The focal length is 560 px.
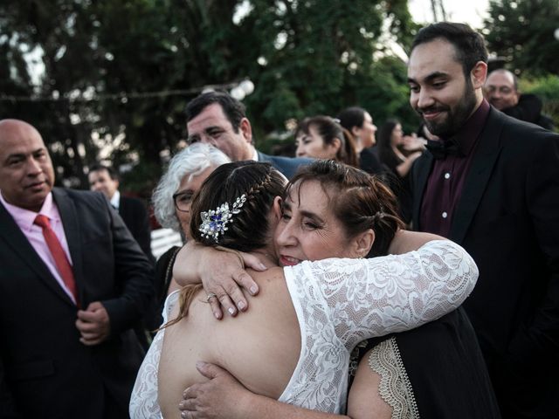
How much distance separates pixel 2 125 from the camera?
11.2 feet

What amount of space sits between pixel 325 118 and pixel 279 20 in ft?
48.2

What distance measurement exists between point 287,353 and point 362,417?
11.3 inches

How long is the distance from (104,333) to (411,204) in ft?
6.91

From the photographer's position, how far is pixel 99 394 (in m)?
3.21

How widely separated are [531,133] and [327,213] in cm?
119

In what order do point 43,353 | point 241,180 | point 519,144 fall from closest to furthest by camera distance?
point 241,180, point 519,144, point 43,353

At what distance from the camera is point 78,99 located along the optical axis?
20266mm

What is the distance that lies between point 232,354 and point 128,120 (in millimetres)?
20365

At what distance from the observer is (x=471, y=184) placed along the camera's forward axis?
260 cm

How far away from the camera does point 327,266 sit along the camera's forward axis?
167 cm

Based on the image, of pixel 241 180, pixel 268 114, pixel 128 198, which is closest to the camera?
pixel 241 180

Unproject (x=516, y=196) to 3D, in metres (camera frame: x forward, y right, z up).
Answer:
(2.46, 1.04, 0.06)

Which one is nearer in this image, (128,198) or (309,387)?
(309,387)

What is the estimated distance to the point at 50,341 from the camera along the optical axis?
3.12 metres

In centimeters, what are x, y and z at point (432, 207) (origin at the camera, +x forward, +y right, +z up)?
(298, 81, 1)

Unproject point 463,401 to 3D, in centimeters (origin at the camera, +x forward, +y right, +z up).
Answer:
(172, 56, -59)

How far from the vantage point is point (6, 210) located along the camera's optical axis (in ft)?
10.7

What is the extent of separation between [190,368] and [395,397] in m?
0.64

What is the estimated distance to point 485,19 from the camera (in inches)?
1008

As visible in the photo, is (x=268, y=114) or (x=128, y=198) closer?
(x=128, y=198)

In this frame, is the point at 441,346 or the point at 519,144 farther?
the point at 519,144

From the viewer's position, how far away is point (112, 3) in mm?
21719
